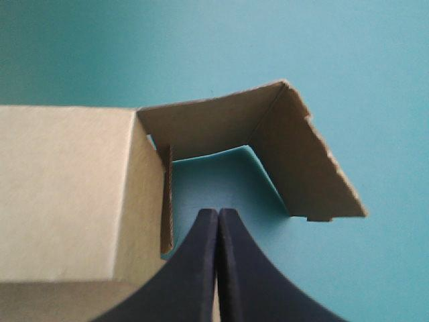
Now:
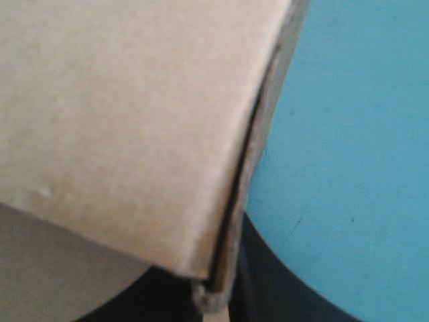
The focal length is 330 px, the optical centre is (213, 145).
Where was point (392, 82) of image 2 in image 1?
hidden
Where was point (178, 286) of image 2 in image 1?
on the gripper
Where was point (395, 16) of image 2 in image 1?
[206, 95]
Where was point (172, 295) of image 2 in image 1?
on the gripper
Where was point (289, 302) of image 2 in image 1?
on the gripper
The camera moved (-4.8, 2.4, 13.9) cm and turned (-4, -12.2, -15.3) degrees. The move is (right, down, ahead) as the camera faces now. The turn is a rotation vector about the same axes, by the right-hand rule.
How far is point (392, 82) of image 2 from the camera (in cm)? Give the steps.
In image 1: hidden, so can't triangulate
Estimated depth ≈ 26.1 cm
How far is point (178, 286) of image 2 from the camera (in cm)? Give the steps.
In image 1: it moves with the camera, so can't triangulate
Estimated depth ≈ 7.2 cm
